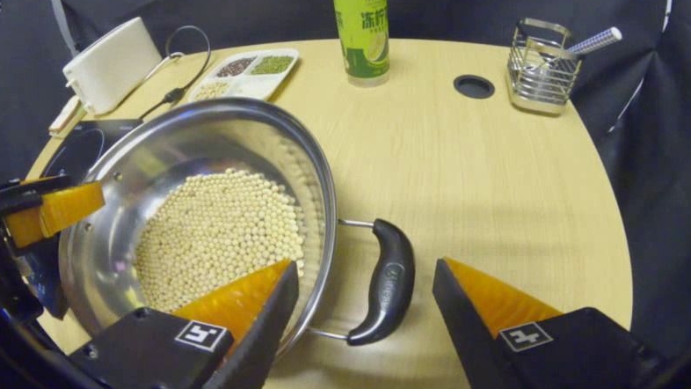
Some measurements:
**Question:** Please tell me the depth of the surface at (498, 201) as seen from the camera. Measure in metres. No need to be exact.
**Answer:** 0.23

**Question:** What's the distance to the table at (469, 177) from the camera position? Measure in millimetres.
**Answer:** 254

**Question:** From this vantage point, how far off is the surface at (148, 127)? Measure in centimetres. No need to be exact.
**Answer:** 23

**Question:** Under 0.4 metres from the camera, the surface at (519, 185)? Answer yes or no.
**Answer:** yes

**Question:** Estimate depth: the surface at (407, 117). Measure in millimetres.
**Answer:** 311

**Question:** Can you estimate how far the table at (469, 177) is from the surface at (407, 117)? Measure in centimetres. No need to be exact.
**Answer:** 11

